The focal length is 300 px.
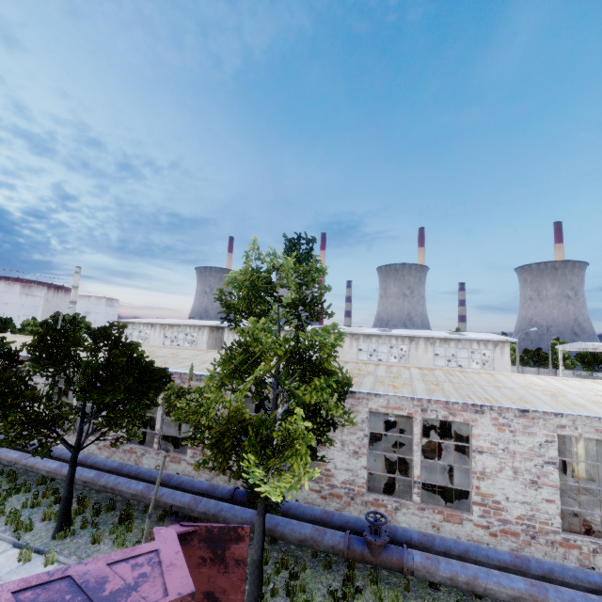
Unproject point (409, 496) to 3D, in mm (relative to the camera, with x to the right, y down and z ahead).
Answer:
(4427, 7953, 12266)

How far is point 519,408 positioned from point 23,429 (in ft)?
53.1

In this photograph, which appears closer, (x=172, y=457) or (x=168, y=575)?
(x=168, y=575)

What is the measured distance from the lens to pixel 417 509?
1116cm

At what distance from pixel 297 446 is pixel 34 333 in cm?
947

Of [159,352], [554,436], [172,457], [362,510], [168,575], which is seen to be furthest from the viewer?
[159,352]

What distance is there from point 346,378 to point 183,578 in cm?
676

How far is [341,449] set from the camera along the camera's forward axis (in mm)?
12227

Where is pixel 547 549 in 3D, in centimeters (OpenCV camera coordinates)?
(813, 819, 991)

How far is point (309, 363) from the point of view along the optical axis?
7.34 metres

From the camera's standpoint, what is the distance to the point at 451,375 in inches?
599

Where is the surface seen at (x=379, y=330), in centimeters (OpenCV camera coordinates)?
(1001, 377, 3834)

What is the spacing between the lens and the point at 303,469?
23.5ft

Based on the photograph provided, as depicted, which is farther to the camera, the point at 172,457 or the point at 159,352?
the point at 159,352

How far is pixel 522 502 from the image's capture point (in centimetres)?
1027

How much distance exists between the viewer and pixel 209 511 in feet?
32.9

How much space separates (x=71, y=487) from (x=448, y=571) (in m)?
11.9

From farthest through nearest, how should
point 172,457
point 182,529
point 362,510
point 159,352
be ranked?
point 159,352
point 172,457
point 362,510
point 182,529

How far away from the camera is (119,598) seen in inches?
169

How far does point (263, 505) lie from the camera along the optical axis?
817 cm

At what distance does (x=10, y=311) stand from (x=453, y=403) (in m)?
105

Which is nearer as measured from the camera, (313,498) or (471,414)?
(471,414)

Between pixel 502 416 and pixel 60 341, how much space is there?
15.5 meters
